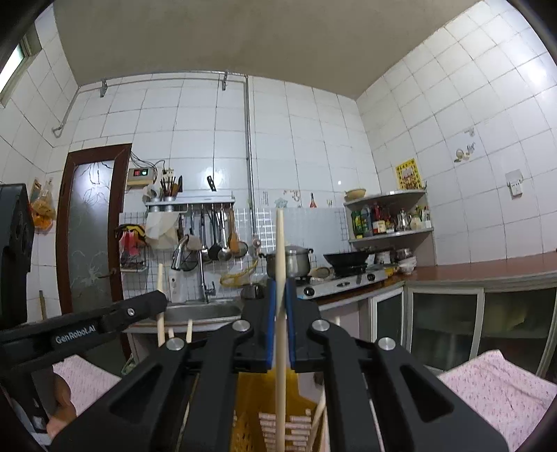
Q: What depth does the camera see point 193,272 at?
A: About 50.1 inches.
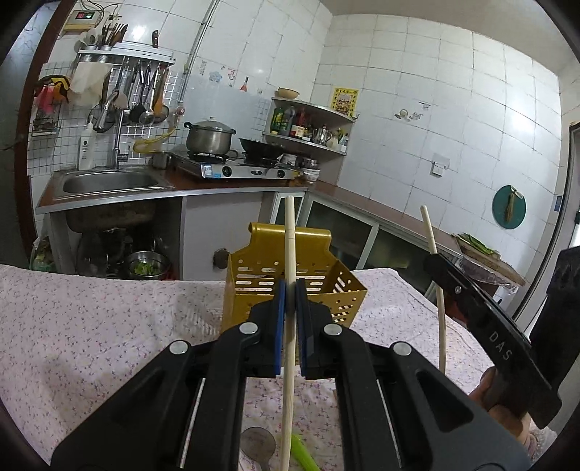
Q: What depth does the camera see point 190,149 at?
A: About 40.3 inches.
